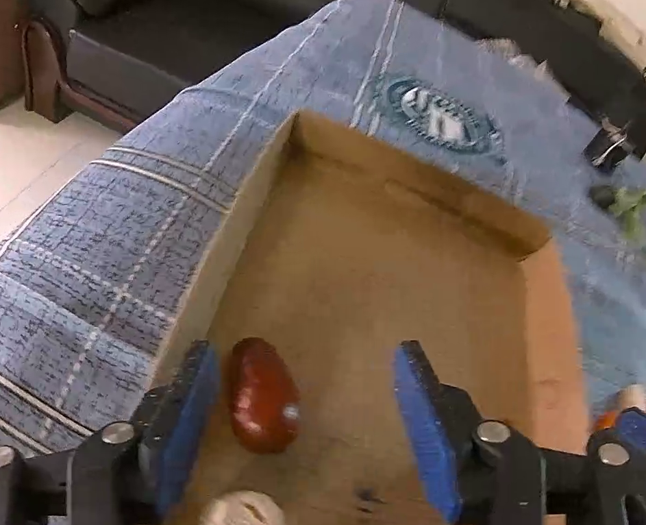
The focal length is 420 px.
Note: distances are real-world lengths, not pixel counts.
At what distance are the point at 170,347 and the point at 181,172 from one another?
0.391 feet

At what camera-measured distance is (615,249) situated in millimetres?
363

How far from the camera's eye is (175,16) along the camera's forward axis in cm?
103.7

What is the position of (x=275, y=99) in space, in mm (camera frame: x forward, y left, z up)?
(293, 34, 120)

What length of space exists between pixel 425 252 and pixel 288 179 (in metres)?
0.10

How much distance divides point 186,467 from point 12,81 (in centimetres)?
156.2

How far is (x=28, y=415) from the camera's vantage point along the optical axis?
0.13 meters

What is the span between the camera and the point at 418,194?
0.27m

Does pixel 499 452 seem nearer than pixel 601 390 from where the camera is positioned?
Yes

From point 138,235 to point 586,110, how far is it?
4.753 feet

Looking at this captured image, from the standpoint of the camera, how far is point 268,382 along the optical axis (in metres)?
0.15

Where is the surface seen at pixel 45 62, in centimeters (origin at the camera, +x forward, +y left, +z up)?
(98.4, 85.4, 60.7)

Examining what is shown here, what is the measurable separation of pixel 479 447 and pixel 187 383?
71 millimetres

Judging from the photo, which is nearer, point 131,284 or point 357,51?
point 131,284

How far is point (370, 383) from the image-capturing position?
0.20 m

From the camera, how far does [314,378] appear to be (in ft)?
0.61

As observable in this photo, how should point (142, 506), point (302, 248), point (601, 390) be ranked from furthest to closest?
point (601, 390) > point (302, 248) > point (142, 506)

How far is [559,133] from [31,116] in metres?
1.50

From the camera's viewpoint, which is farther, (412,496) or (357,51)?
(357,51)

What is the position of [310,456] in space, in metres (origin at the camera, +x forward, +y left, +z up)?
(0.164, 0.005, -0.082)

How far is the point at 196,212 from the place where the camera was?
0.694 ft

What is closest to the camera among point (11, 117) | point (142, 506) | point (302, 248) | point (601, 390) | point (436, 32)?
point (142, 506)

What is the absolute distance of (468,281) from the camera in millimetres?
260
